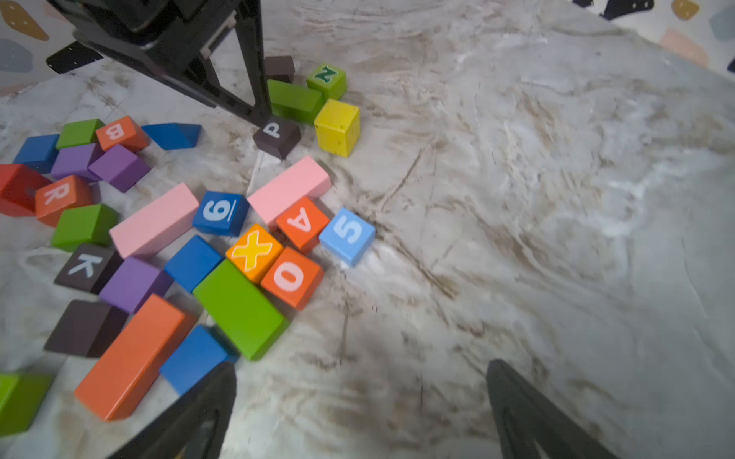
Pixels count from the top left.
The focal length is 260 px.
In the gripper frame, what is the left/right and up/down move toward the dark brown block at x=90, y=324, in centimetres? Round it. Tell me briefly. Move the gripper 17 centimetres left and 3 centimetres down.
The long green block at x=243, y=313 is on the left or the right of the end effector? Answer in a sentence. Relative to my fingers, the long green block at x=243, y=313 is on my left.
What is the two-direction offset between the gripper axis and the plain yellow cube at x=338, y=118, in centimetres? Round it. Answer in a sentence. It's 2 centimetres left and 7 centimetres up in the gripper's frame.
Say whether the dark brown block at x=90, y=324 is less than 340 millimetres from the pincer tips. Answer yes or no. Yes.
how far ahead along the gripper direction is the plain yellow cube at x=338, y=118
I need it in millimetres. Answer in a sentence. Projected onto the approach axis, the distance from the fingertips to the plain yellow cube at x=338, y=118 comes to 163 millimetres.
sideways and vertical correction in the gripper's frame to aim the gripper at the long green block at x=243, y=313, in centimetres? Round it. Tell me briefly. It's 7 centimetres left and 3 centimetres down.
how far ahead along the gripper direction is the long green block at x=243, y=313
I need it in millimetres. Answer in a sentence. Measured along the approach axis, the fingertips are short of the long green block at x=243, y=313 by 58 millimetres.
